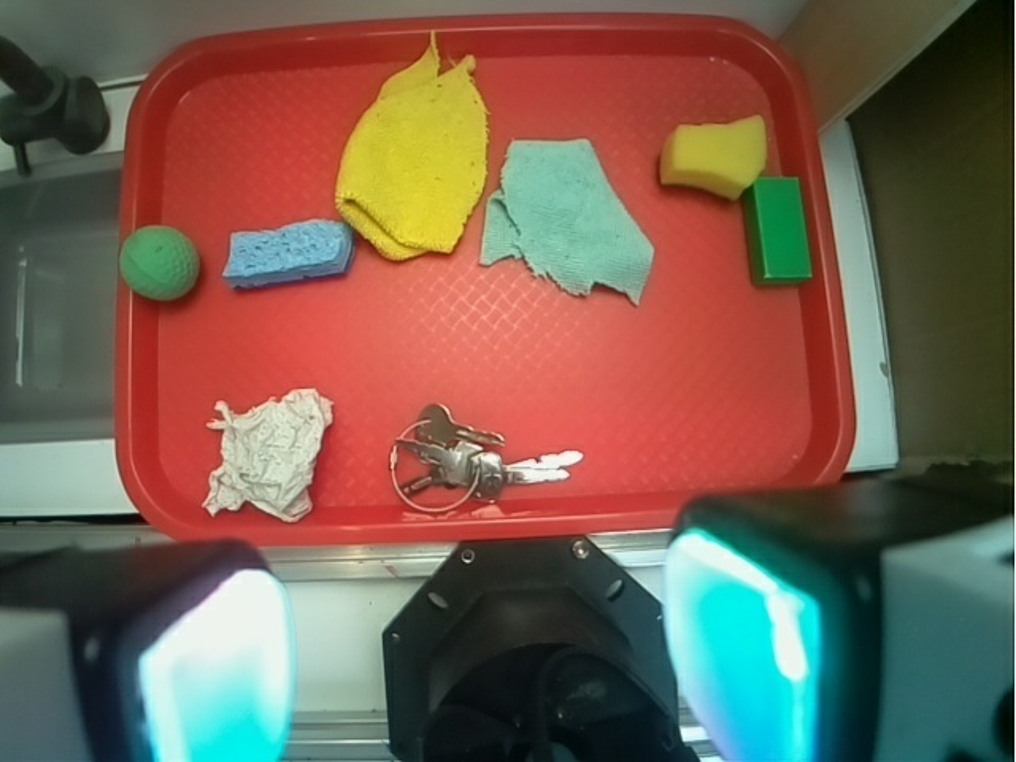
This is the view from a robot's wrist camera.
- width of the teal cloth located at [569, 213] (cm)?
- Something like 8.9 centimeters.
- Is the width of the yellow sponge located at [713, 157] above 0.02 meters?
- Yes
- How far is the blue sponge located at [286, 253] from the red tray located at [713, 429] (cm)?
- It comes to 25.2 centimeters.
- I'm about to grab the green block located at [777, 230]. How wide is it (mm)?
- Just about 33 millimeters.
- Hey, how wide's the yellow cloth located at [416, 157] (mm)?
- Somewhere near 77 millimeters.
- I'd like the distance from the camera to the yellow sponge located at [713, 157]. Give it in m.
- Around 0.278 meters.
